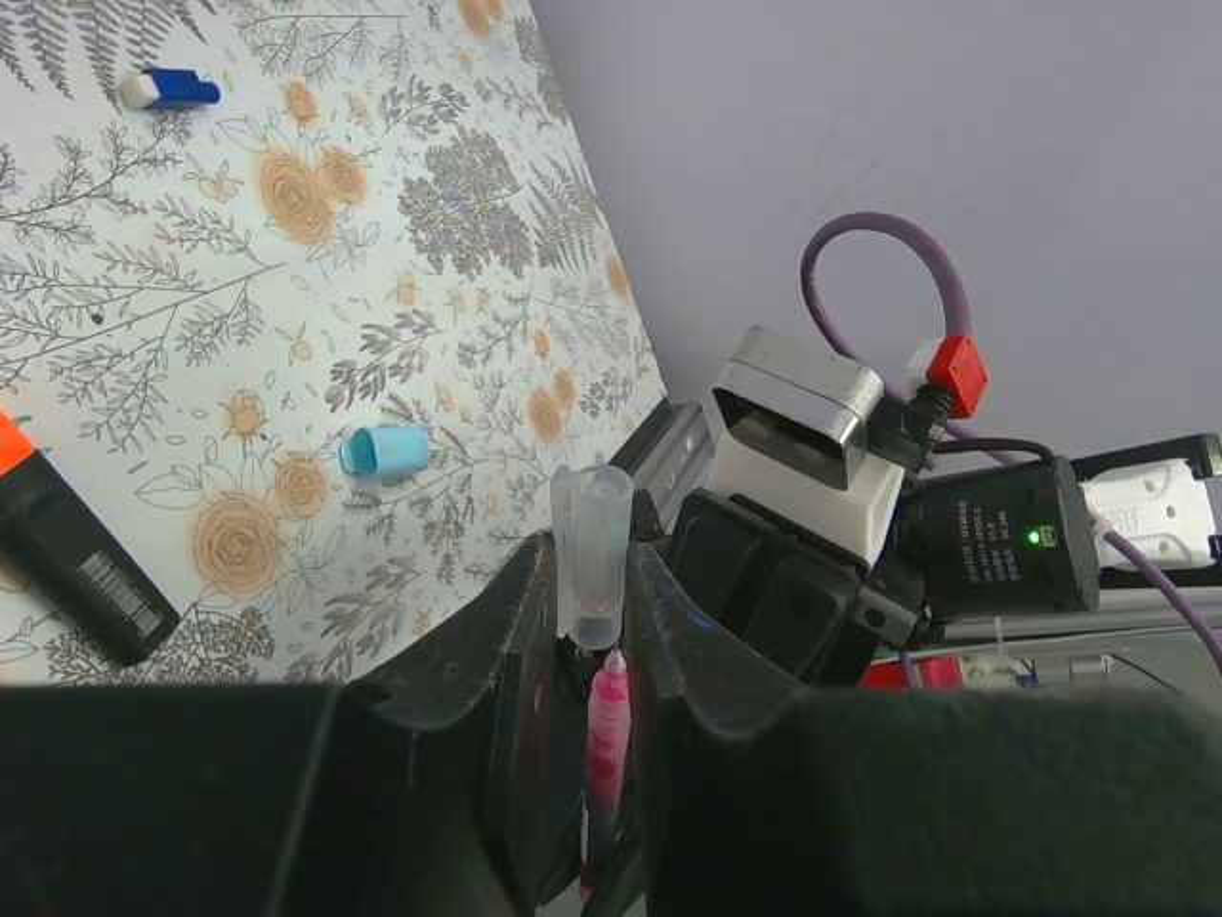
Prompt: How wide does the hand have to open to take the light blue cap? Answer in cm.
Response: 2.4 cm

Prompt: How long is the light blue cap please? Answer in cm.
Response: 4.3 cm

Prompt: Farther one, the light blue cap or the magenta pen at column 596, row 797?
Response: The light blue cap

